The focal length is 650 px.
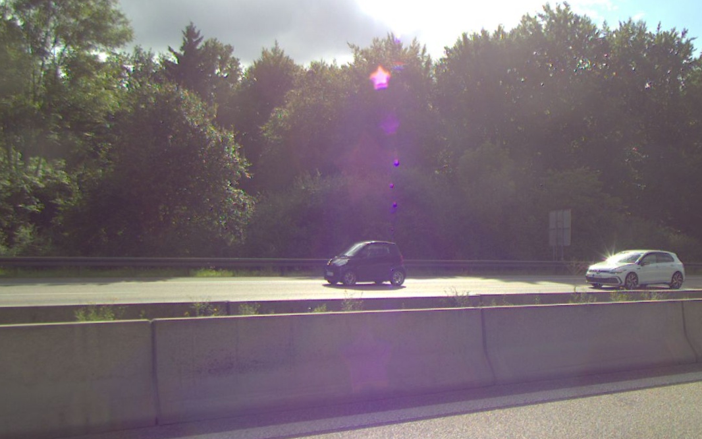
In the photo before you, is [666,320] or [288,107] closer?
[666,320]

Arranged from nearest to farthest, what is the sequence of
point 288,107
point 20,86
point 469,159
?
1. point 20,86
2. point 469,159
3. point 288,107

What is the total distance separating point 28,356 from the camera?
16.9 feet

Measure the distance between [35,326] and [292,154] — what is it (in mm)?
48255

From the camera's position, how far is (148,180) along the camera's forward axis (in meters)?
30.8

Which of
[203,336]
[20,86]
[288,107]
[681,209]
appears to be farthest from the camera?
[681,209]

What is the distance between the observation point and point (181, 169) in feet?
102

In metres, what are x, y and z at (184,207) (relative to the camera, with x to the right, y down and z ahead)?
(-7.76, -0.53, 30.86)

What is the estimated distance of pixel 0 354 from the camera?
5.02 m

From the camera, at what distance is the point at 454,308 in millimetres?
7005

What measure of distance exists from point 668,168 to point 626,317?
54.4 meters

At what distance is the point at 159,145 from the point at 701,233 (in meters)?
47.5

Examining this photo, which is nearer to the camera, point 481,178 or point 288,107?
point 481,178

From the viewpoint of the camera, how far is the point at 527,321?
7.42 m

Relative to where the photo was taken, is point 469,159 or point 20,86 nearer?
point 20,86

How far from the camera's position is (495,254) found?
128 ft

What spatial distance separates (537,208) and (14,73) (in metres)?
30.5

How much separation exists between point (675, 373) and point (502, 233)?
34.8 metres

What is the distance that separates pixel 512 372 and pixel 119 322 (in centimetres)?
411

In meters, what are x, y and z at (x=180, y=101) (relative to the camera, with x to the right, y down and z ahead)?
(-8.49, -5.64, 33.24)

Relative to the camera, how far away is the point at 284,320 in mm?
6068

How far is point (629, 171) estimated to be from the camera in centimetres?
5492

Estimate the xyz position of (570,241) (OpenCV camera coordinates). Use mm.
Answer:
(14552, 1414, 42022)
